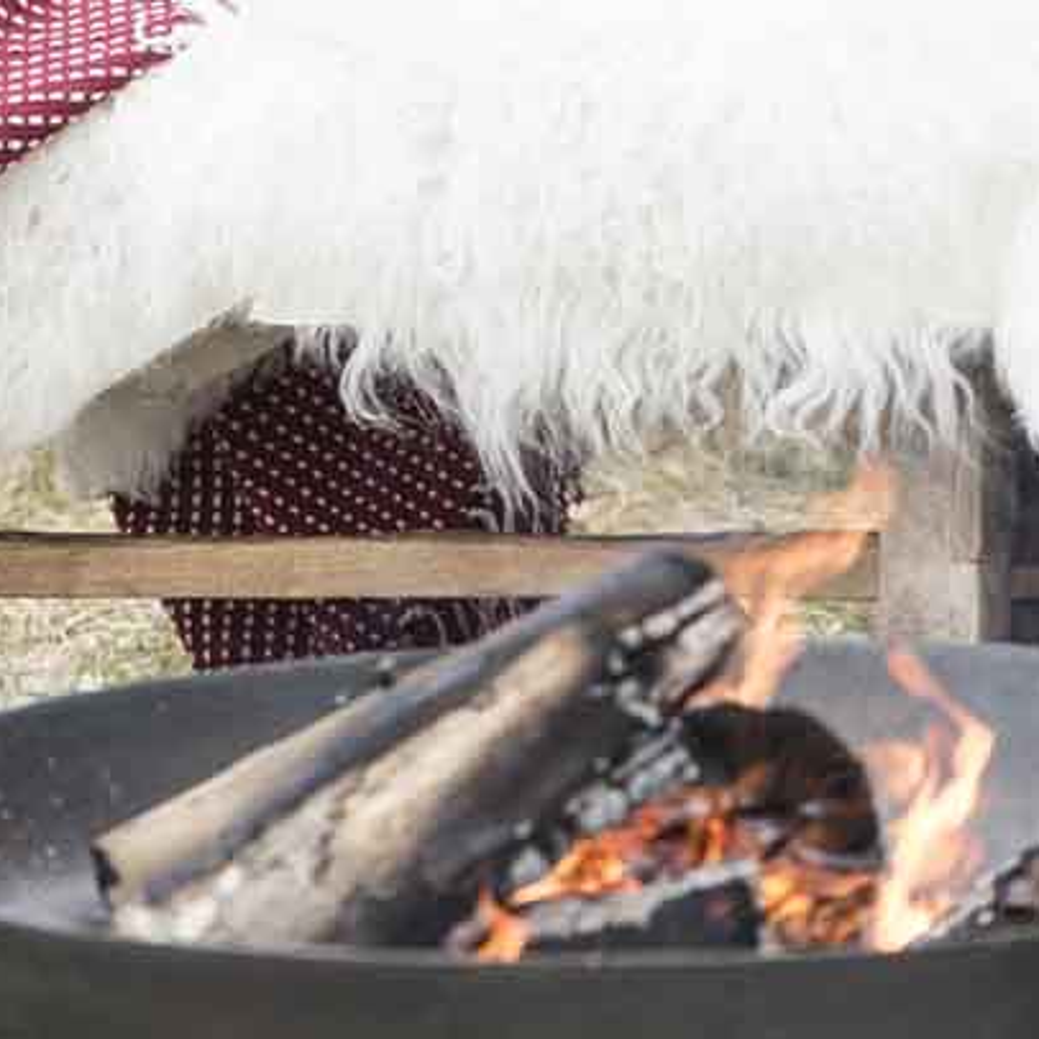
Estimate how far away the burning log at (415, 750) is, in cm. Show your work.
Endpoints: (118, 933), (737, 608)
Real size ~ 37.5 cm
Size in pixels = sqrt((737 - 118)**2 + (933 - 608)**2) = 699 px
Focal length ~ 6250 px
Depth = focal length * real size / size in pixels = 6250 * 37.5 / 699 = 335.3 cm
